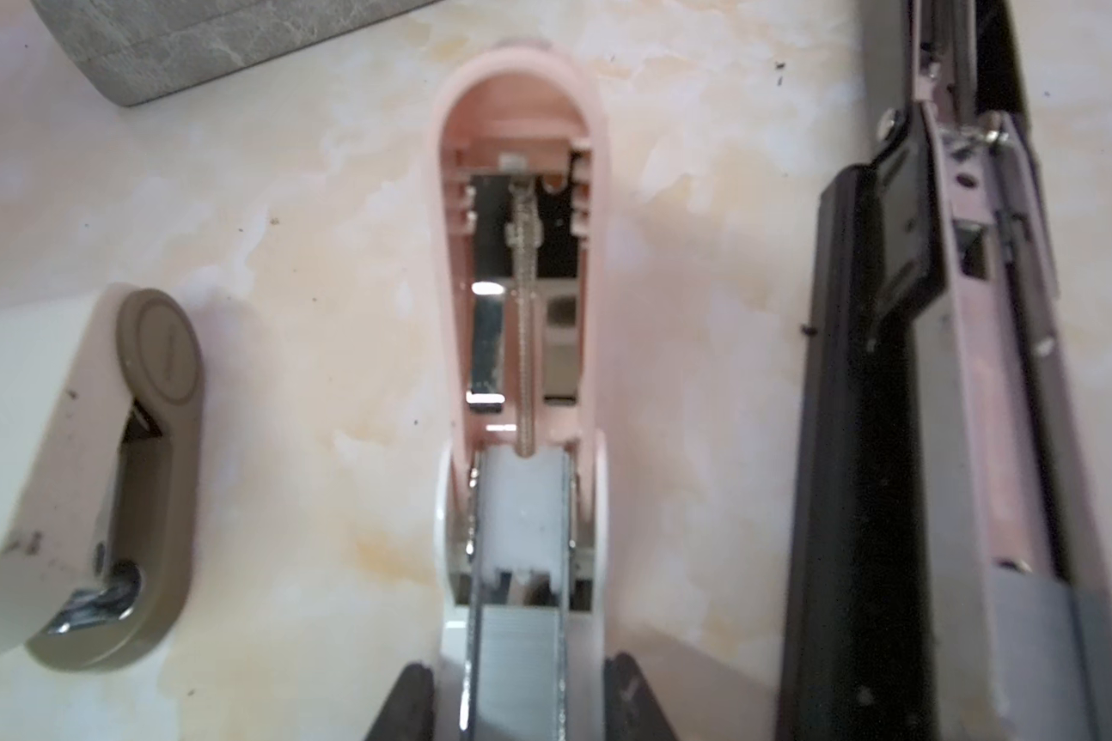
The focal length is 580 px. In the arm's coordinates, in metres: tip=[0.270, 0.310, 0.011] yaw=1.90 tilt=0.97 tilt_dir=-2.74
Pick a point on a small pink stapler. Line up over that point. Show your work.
Small pink stapler: at (519, 275)
Spot straight below the gripper: (507, 692)
Offset right in the image ~ 0.006 m
Offset up in the image ~ 0.045 m
Image right, in the arm's axes = (cos(yaw), sin(yaw)) = (cos(1.90), sin(1.90)) = (-0.323, 0.946)
Image up, in the arm's axes = (-sin(yaw), cos(yaw)) = (-0.946, -0.323)
Move = offset right * image right + offset up * image up = 0.006 * (-0.323, 0.946) + 0.045 * (-0.946, -0.323) = (-0.045, -0.009) m
Goal = tip + move = (0.270, 0.310) + (-0.045, -0.009) = (0.225, 0.301) m
Length of the move = sqrt((-0.045)**2 + (-0.009)**2) = 0.046 m
Already lined up (within 0.02 m)? 0.046 >= 0.02, so no
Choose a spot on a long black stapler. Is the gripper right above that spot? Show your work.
Long black stapler: at (943, 383)
Spot straight below the gripper: (507, 692)
Offset right in the image ~ 0.070 m
Offset up in the image ~ 0.039 m
Image right, in the arm's axes = (cos(yaw), sin(yaw)) = (cos(1.90), sin(1.90)) = (-0.323, 0.946)
Image up, in the arm's axes = (-sin(yaw), cos(yaw)) = (-0.946, -0.323)
Move = offset right * image right + offset up * image up = 0.070 * (-0.323, 0.946) + 0.039 * (-0.946, -0.323) = (-0.060, 0.054) m
Goal = tip + move = (0.270, 0.310) + (-0.060, 0.054) = (0.210, 0.364) m
Length of the move = sqrt((-0.060)**2 + 0.054**2) = 0.081 m
Lined up (within 0.02 m)? 0.081 >= 0.02, so no
